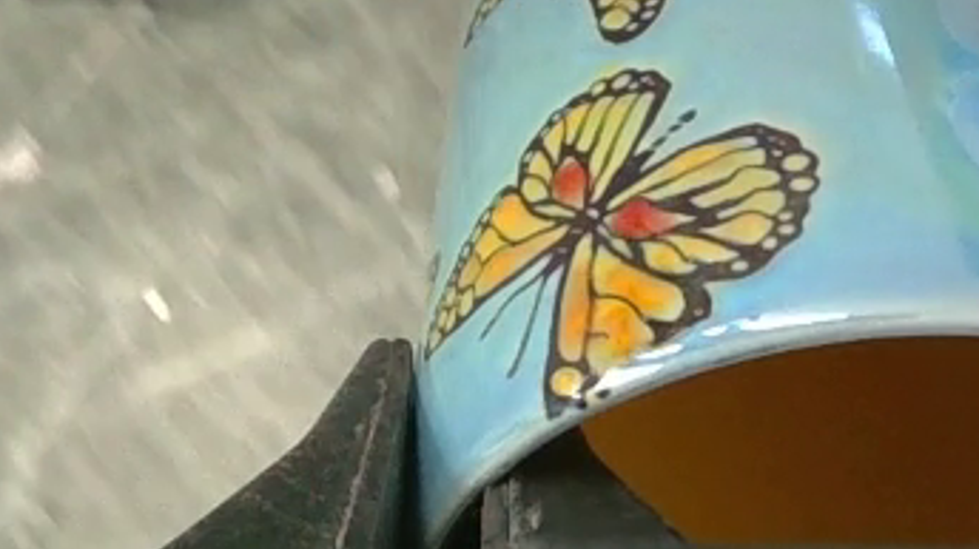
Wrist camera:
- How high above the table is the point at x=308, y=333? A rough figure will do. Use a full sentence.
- Measured up from the table, the point at x=308, y=333 is at 0 cm.
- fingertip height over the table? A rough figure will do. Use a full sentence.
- The tool tip's height over the table is 25 cm.
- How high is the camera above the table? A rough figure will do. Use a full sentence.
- The camera is 39 cm above the table.
